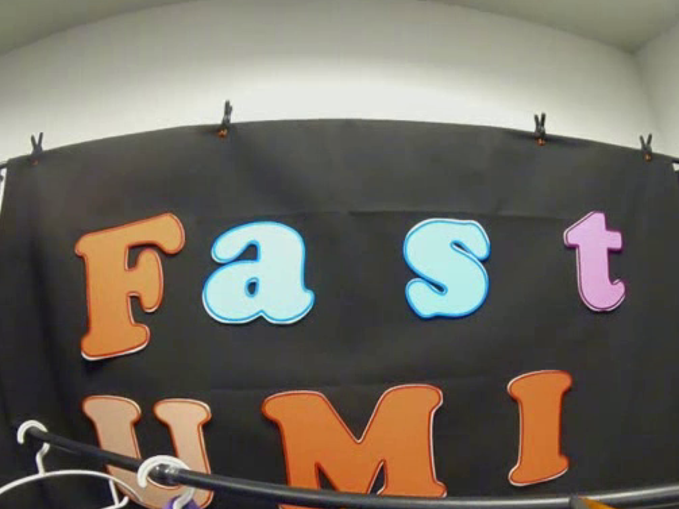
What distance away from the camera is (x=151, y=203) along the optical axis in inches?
40.11

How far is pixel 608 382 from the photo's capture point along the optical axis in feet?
2.712

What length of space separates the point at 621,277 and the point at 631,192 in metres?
0.312

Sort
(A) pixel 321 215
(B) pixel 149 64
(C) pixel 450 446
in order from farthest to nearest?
(B) pixel 149 64 → (A) pixel 321 215 → (C) pixel 450 446

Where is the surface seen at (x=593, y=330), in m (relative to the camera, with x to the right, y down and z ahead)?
(0.592, 0.190, 0.872)

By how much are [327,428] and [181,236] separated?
0.585 m

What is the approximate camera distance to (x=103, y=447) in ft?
2.727

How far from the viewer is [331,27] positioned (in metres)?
2.067

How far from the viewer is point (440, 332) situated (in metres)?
0.876

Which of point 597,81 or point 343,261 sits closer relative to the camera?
point 343,261

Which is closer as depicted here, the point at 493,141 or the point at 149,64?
the point at 493,141

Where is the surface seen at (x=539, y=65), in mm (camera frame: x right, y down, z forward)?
(1055, -1322, 2128)

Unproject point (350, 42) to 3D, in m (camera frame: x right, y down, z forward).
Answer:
(-0.024, -1.279, 2.047)

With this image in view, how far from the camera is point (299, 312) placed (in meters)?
0.901

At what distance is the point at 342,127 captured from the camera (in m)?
1.083

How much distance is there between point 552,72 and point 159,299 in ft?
7.878

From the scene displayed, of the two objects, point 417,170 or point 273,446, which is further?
point 417,170

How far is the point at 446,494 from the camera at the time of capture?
764 mm

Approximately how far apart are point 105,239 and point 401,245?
0.728 meters

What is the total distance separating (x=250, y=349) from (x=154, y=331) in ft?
0.779

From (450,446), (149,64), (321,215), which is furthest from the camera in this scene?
(149,64)

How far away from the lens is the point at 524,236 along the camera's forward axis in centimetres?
95.2

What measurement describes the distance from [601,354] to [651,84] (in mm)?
2401
